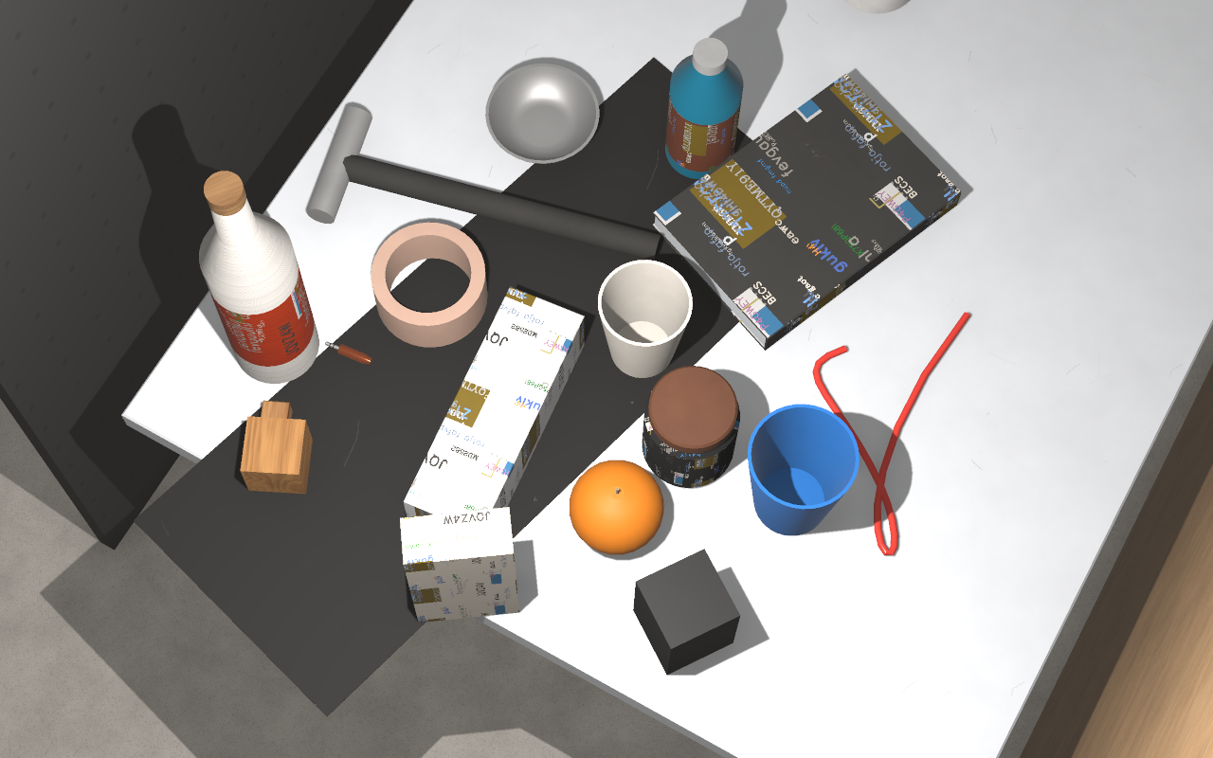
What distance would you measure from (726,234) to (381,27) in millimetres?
688

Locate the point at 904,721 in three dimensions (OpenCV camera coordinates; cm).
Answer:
(24.9, 28.6, 173.5)

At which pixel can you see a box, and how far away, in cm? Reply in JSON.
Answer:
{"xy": [499, 408], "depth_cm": 176.6}

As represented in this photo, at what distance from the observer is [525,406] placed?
5.797 feet

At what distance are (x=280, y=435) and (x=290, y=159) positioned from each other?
63.5cm

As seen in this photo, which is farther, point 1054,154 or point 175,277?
point 175,277

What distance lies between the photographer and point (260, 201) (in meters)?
2.31

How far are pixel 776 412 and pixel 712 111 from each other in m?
0.28

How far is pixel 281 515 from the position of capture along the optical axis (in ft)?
5.89

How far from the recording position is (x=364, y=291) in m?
1.88

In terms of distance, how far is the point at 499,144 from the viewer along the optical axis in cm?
190.4

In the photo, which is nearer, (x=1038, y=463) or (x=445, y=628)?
(x=1038, y=463)

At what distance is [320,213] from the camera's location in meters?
1.89

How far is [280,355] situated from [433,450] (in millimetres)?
162

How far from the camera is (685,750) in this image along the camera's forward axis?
2331 mm

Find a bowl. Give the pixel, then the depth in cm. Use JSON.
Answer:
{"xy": [542, 113], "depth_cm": 194.5}

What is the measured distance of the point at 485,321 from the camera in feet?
6.13

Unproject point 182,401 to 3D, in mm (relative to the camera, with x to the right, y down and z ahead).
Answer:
(-375, 20, 1836)

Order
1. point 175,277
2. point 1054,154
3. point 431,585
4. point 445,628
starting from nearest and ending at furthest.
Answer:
point 431,585
point 1054,154
point 175,277
point 445,628
